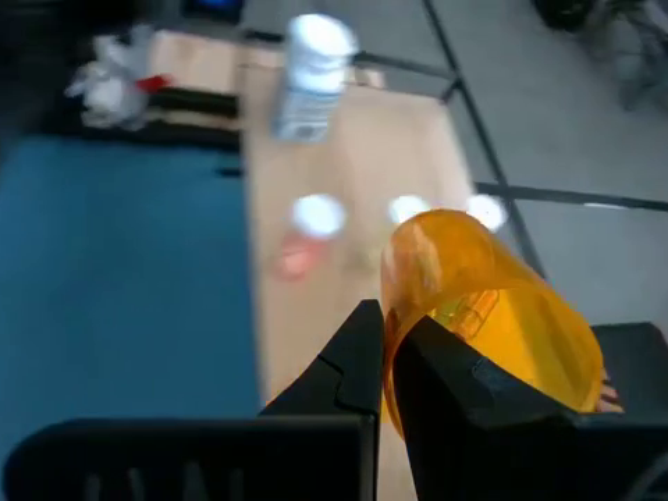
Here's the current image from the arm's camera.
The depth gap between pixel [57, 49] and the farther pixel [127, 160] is 28.5 cm.
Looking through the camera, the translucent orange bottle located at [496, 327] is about 10.7 cm away.
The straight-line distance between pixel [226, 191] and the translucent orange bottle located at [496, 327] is 41.1 cm.
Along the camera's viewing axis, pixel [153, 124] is 47.2 cm out.
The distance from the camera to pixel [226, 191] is 48.0 cm.
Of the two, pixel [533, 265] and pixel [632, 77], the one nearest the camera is pixel [533, 265].
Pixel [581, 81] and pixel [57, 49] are 311.5 cm apart.
